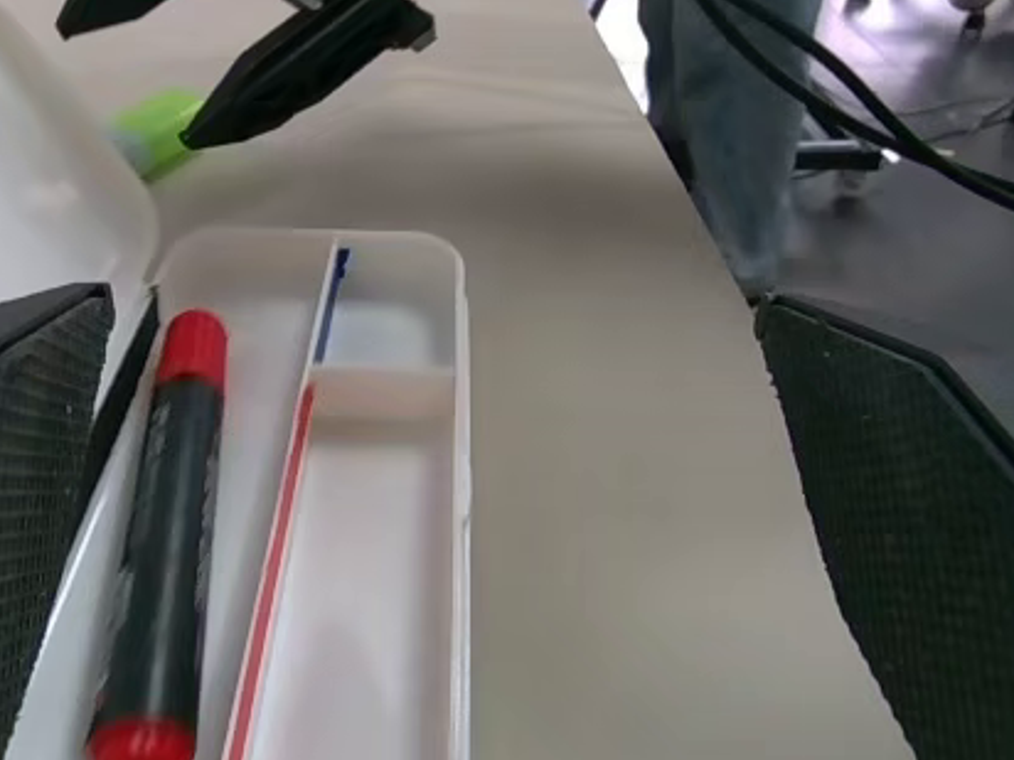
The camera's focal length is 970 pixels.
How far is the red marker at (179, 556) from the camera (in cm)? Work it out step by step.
Real size ≈ 1.7 cm
Edges: (125, 546), (210, 562)
Size in pixels = √((210 - 125)² + (562 - 546)²) = 86 px
Distance = focal length × real size / size in pixels = 970 × 1.7 / 86 = 19.2 cm
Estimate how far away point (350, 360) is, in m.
0.27
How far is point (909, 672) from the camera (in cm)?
7.6
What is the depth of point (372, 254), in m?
0.29
